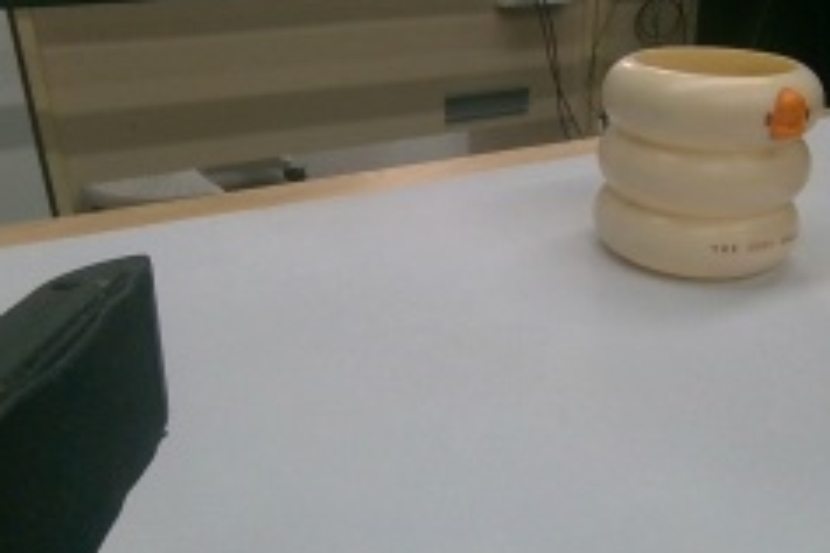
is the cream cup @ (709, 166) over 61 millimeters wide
yes

